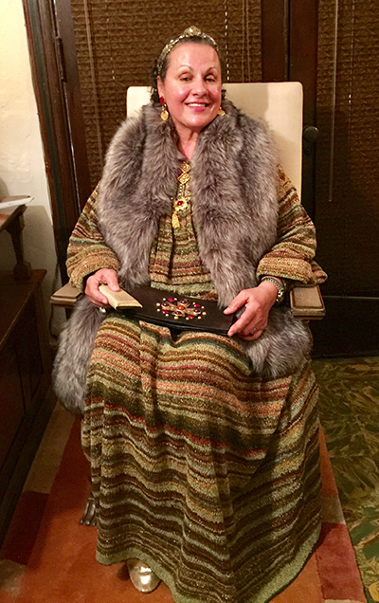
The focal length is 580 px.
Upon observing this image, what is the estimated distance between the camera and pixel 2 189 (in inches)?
93.0

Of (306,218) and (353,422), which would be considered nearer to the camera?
(306,218)

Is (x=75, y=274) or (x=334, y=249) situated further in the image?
(x=334, y=249)

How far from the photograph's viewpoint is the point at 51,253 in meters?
2.46

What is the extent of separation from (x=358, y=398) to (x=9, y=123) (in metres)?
1.79

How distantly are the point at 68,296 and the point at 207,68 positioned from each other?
79cm

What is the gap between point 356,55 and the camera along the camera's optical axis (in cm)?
221

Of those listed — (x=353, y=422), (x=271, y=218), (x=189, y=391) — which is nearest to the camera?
(x=189, y=391)

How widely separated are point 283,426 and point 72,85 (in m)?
1.52

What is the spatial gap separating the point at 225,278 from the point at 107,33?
3.71 feet

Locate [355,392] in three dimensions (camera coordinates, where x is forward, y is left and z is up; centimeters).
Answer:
(243, -70, -38)

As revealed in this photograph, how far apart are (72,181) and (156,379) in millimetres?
1188

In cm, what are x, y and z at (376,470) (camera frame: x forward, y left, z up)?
(198, -64, -58)

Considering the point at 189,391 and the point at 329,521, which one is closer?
the point at 189,391

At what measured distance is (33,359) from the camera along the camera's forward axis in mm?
2236

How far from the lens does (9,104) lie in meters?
2.25

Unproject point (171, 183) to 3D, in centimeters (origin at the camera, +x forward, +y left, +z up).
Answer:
(175, 6, 36)

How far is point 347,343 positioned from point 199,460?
151 cm

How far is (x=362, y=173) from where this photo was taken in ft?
7.87

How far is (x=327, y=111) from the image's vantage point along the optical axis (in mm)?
2293

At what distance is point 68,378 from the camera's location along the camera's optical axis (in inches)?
66.5

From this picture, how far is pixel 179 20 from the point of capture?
7.06ft

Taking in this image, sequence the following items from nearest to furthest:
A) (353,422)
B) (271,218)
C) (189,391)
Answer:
(189,391), (271,218), (353,422)
